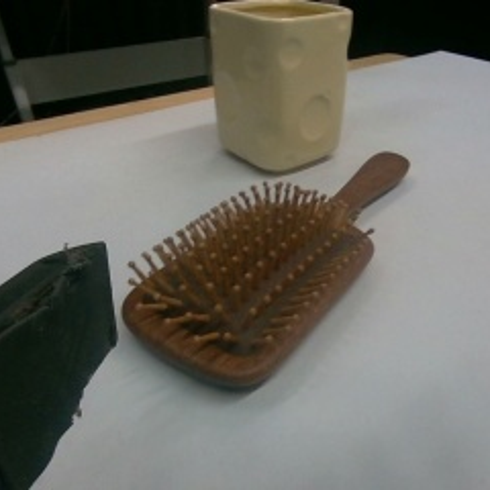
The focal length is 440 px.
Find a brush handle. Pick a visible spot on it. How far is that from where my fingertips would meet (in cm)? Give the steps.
Where the fingertips would meet: at (327, 274), depth ≈ 11.4 cm
Brush handle: at (380, 172), depth ≈ 31.6 cm
Forward = object depth − fingertip depth = 31.6 − 11.4 = 20.2 cm
Right of the fingertips ≈ 5.5 cm
Down from the fingertips ≈ -5.9 cm
Distance = √(forward² + right² + down²) = √(20.2² + 5.5² + (-5.9)²) = 21.8 cm
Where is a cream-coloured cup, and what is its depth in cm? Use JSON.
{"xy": [278, 37], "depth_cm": 27.9}
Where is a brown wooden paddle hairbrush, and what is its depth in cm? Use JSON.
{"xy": [225, 305], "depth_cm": 18.6}
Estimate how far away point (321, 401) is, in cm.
18.4
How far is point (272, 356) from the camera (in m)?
0.182
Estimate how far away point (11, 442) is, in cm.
6.2
